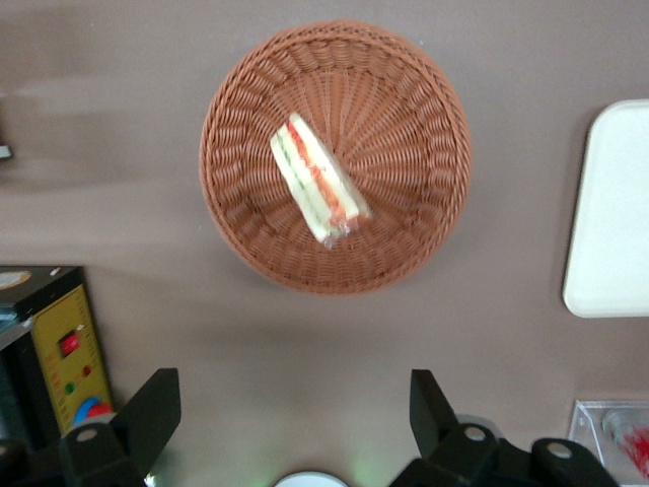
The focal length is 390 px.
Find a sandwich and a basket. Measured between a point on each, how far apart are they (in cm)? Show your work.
Sandwich: at (315, 183), depth ≈ 38.7 cm
Basket: at (407, 123), depth ≈ 44.3 cm
Offset across the image ≈ 12.7 cm
Depth offset = 44.3 - 38.7 = 5.6 cm
Distance = sqrt(offset across the image^2 + depth offset^2) = sqrt(12.7^2 + 5.6^2) = 13.9 cm
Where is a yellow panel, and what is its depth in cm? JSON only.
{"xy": [60, 355], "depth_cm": 48.5}
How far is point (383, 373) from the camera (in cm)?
57.3
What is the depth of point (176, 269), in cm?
53.2
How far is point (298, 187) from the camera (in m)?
0.397
